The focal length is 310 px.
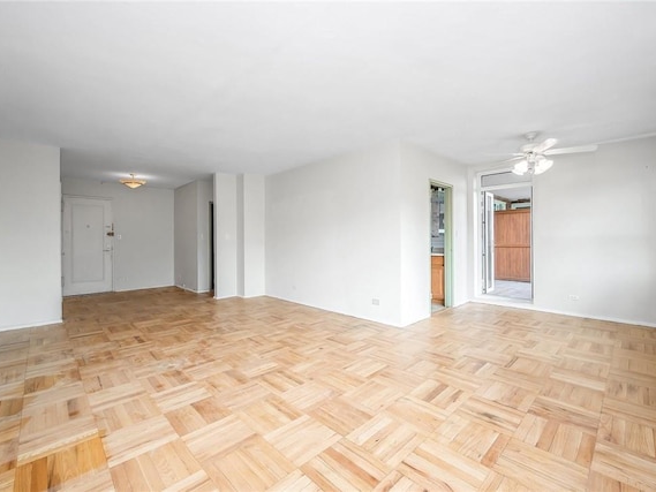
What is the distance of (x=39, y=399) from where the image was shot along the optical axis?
7.45 ft

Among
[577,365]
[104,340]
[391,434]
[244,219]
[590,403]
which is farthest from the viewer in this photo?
[244,219]

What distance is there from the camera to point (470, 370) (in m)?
2.78

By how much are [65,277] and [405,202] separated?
277 inches

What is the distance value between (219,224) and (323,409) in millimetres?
4878

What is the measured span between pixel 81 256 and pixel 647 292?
985 centimetres

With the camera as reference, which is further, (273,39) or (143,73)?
(143,73)

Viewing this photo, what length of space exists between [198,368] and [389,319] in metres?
2.45

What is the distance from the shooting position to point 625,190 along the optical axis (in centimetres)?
424

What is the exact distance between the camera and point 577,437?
1854 mm

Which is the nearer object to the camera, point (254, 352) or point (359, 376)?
point (359, 376)

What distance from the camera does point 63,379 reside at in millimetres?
2587

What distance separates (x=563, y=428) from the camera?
76.6 inches

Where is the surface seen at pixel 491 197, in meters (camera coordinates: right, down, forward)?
(3.32, -0.98, 6.36)

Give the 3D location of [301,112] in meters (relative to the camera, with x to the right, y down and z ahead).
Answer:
(-0.28, -1.39, 3.23)

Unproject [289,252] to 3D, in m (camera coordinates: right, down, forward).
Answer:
(-0.72, 0.13, 5.89)

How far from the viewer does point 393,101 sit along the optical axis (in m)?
2.99

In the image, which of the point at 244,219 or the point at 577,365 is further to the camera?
the point at 244,219

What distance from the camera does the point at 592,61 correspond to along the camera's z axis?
233 cm

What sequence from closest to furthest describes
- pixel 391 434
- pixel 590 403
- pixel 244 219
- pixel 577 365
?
pixel 391 434 → pixel 590 403 → pixel 577 365 → pixel 244 219

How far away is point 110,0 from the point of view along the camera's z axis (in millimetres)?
1681

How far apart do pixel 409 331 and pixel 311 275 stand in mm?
2078

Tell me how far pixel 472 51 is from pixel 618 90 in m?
1.68
